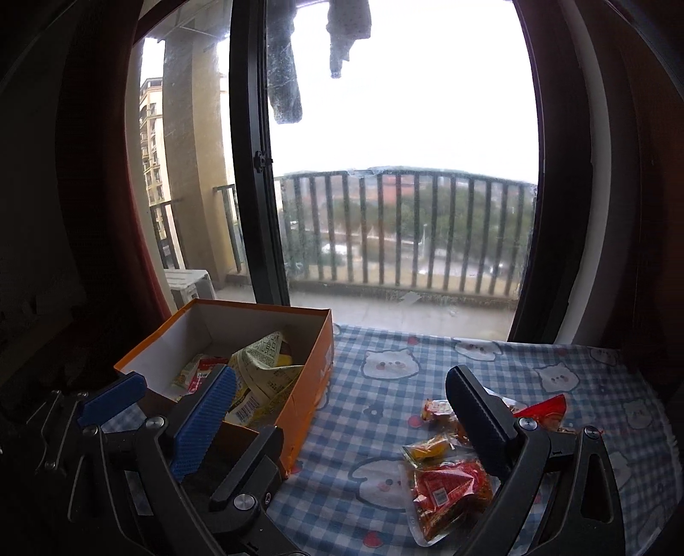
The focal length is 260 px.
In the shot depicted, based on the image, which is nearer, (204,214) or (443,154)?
(443,154)

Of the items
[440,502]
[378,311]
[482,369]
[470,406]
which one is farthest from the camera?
[378,311]

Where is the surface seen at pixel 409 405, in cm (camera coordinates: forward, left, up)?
(37.0, -10.6, -17.2)

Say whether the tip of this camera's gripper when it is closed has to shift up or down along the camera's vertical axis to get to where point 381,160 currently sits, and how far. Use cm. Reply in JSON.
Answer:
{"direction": "up", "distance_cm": 36.5}

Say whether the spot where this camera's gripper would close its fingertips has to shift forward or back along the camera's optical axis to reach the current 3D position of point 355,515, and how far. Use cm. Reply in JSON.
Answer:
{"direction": "forward", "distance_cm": 9.4}

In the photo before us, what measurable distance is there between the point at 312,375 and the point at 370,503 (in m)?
0.183

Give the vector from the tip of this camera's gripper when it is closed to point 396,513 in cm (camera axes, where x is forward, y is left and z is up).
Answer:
(9.0, -6.3, -21.7)

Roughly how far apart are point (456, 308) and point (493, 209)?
29.9cm

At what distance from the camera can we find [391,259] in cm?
70.2

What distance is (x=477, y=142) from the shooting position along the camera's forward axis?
0.486 metres

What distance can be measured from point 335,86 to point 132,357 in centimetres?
73.2

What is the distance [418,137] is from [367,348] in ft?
1.634

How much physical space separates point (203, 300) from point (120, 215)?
19.95 inches

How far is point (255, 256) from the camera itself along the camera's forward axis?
0.732 metres

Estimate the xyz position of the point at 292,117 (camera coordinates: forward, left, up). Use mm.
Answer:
(586, 130, 472)

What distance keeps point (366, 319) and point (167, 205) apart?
8.324ft

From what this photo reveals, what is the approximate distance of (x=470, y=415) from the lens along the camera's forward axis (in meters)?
0.085

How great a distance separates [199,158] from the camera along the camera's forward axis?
6.266ft

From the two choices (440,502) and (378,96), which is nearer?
(440,502)

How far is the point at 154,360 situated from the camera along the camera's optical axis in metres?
0.364

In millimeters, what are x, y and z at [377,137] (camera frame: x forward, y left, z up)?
(560, -90, 380)

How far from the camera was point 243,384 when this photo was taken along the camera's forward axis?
31.5 cm

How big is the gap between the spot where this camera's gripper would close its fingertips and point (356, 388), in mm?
309

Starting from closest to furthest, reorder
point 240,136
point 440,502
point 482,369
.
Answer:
point 440,502 → point 482,369 → point 240,136

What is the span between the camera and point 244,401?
308mm

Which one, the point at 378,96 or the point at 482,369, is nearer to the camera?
the point at 482,369

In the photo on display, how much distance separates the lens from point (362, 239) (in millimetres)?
701
